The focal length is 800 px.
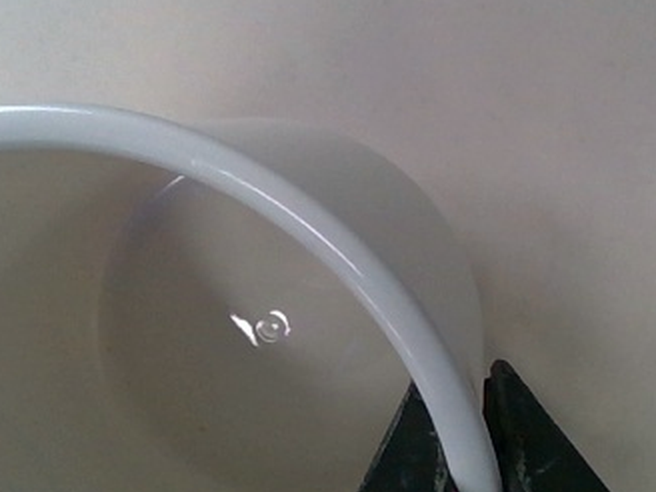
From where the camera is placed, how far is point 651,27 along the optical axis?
182mm

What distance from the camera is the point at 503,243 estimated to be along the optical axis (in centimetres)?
18.6

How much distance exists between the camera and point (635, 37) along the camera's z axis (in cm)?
18.2

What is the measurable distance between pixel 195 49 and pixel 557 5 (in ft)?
0.285

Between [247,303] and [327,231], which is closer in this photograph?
[327,231]

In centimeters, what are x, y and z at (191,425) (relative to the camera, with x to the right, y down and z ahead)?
(-2.9, 3.9, 17.8)

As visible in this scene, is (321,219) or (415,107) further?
(415,107)

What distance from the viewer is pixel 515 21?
0.185 m

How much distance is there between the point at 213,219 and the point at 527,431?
0.107m

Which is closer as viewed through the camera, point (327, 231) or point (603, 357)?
point (327, 231)

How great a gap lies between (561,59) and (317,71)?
0.058m

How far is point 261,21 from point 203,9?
0.046 ft

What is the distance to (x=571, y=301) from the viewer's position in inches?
7.28

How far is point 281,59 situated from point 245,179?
12.2cm

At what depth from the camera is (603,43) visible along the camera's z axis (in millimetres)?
183

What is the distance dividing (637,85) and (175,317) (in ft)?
0.392

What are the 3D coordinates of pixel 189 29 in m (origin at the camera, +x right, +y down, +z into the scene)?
(-0.033, -0.052, 0.191)

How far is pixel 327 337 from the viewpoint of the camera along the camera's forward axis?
0.176 meters

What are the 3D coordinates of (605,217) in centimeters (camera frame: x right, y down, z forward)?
(6.6, -0.7, 18.4)

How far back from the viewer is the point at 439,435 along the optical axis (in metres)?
0.081

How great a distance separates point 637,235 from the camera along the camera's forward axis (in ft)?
0.601
